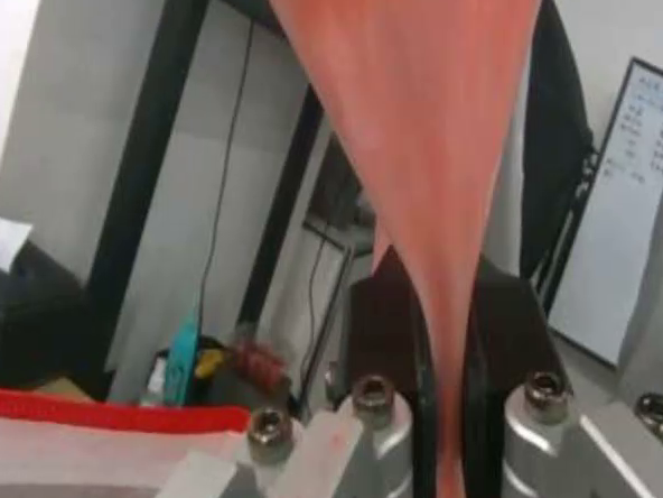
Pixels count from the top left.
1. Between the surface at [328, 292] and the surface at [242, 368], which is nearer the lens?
the surface at [242, 368]
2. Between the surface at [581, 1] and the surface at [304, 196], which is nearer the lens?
the surface at [304, 196]
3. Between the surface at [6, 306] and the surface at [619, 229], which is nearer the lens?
the surface at [6, 306]
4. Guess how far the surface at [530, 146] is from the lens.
1.40m
